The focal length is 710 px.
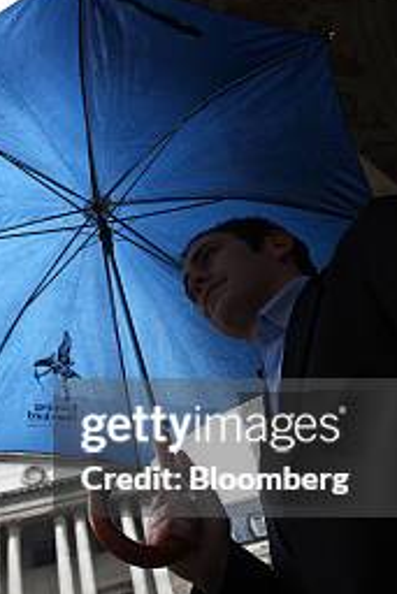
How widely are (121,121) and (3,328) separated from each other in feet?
4.45

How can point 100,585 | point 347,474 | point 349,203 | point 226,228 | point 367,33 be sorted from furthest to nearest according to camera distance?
point 100,585
point 367,33
point 349,203
point 226,228
point 347,474

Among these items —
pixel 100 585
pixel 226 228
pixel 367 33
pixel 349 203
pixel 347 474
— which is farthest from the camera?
pixel 100 585

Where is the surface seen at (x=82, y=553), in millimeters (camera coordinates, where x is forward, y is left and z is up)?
(29492, 4653, -10005)

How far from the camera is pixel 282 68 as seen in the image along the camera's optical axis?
13.7 feet

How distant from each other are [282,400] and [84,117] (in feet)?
8.98

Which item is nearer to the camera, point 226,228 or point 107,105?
point 226,228

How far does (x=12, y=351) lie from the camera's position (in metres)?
4.00

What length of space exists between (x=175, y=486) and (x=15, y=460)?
111 feet

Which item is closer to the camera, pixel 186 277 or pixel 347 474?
pixel 347 474

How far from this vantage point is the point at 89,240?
3.98m

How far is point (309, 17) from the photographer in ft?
30.3

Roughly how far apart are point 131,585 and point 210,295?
2910 centimetres

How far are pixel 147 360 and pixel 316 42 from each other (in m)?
2.10

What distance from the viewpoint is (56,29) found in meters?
4.06

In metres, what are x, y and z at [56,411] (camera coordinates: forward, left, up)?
(3.95, 0.78, -0.61)

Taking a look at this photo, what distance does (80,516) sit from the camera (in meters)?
30.8

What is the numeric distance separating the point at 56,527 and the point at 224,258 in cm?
3042

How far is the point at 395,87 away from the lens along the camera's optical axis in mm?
9482

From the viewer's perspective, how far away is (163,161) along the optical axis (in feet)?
13.1

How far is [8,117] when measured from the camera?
4.12 meters

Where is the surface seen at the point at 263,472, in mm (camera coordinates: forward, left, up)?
(1959, -167, -452)

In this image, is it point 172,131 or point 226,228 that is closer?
point 226,228
